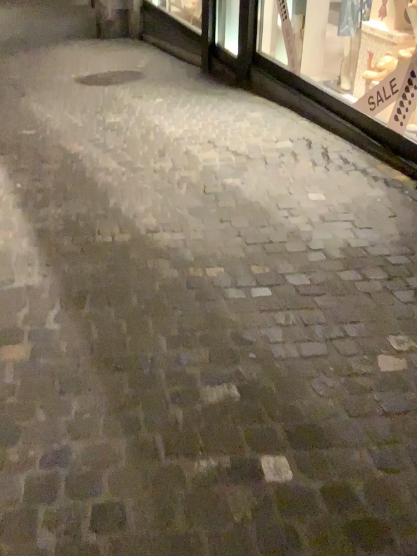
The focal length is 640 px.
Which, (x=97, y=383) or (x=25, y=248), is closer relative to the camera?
(x=97, y=383)

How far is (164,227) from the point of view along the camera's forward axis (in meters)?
3.10

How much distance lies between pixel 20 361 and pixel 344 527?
3.68ft

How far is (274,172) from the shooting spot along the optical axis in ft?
12.6

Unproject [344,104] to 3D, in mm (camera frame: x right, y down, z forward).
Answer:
(957, -1231, 4506)

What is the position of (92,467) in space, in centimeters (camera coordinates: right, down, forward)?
(-30, 49, 166)

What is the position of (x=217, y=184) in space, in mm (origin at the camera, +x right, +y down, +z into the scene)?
(54, -537, 3666)

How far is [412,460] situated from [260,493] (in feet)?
1.39

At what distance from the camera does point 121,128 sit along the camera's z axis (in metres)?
4.79

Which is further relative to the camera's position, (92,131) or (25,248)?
(92,131)

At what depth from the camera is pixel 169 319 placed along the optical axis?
90.3 inches

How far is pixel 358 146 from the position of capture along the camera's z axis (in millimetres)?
4256

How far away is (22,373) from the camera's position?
2.01 m

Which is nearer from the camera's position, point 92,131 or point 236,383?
point 236,383

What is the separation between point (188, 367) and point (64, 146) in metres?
2.80

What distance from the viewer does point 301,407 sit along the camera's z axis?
188 centimetres

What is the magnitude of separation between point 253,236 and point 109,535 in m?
1.76

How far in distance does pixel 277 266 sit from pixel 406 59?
1.79m

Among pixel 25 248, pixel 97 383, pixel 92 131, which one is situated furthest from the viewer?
pixel 92 131

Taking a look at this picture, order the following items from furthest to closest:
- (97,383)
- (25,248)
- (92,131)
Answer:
(92,131) > (25,248) > (97,383)

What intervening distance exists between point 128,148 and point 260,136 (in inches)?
36.9

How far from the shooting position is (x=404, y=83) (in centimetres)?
368

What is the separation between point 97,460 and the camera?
1683 millimetres
